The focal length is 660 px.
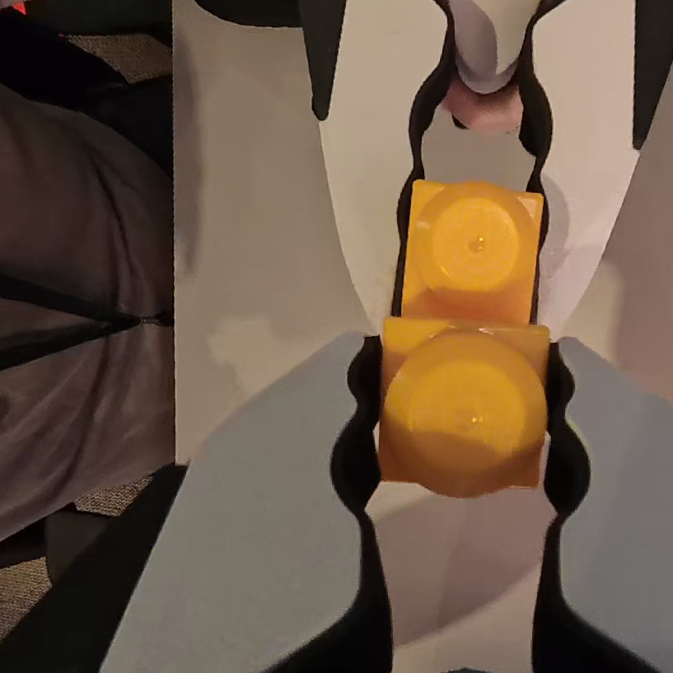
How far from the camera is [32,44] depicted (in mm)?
770

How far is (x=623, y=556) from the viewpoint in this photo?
73 millimetres

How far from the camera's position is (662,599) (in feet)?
0.22

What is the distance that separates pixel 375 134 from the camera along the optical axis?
0.564ft

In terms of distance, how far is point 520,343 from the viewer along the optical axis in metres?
0.11

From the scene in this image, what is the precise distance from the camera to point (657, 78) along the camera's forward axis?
0.523 ft

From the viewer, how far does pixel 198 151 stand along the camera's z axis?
0.51 m
